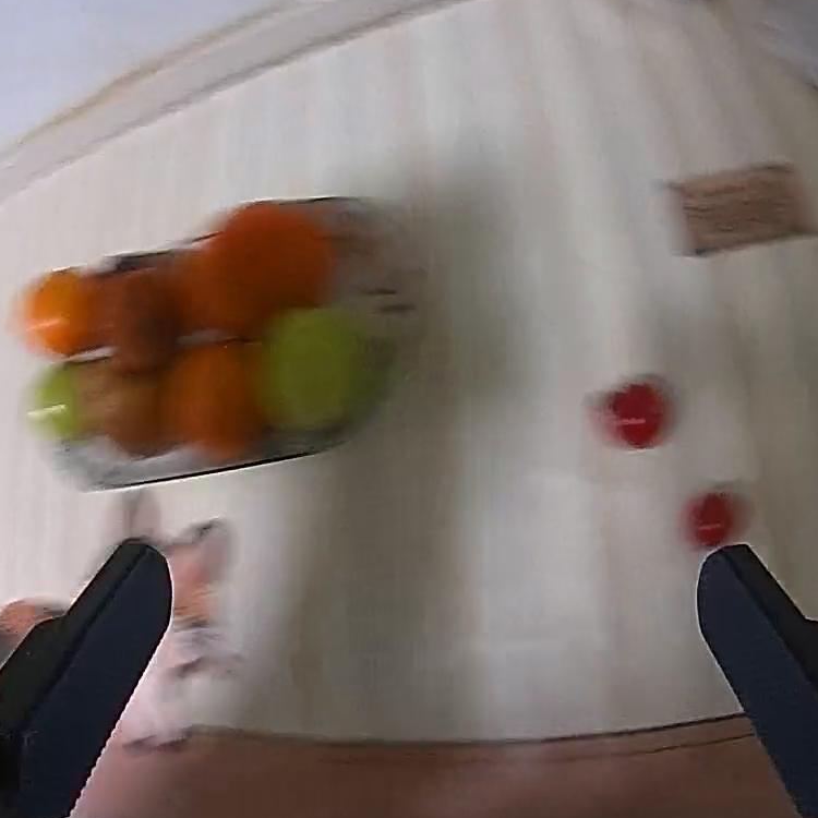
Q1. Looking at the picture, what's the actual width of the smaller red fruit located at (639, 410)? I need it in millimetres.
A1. 32 millimetres

